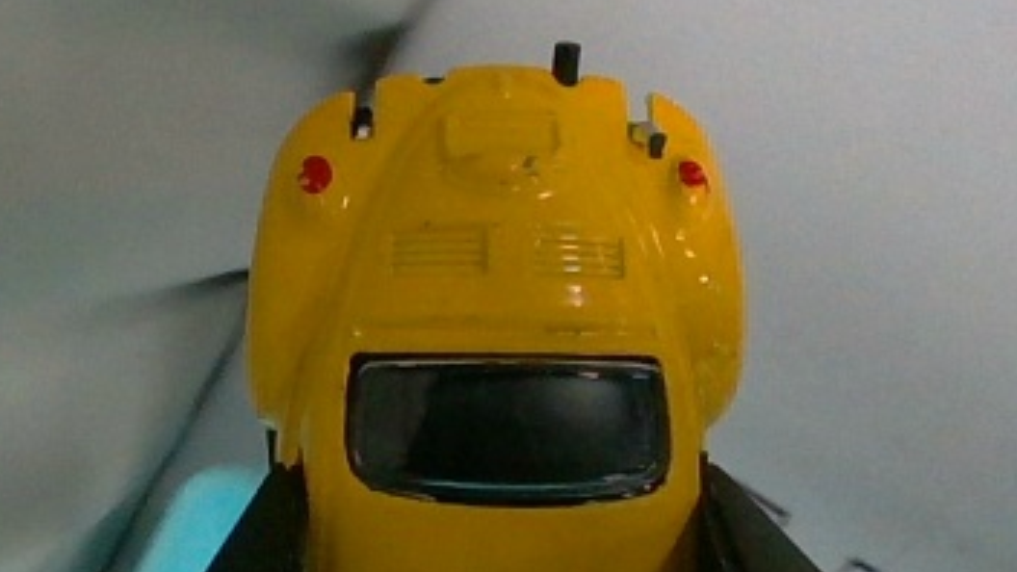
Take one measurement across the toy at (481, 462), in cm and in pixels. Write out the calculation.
True size: about 3.2 cm
Opposite edges: (307, 480), (701, 441)
Apparent size = sqrt((701 - 307)^2 + (480 - 441)^2) = 396 px
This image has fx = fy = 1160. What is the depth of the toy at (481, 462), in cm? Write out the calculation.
Distance = focal length * true size / apparent size = 1160 * 3.2 / 396 = 9.4 cm
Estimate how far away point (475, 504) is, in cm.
9.0
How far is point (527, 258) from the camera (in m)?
0.093
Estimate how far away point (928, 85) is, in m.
0.309
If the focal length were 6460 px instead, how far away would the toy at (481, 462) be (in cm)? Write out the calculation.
Distance = focal length * true size / apparent size = 6460 * 3.2 / 396 = 52.2 cm
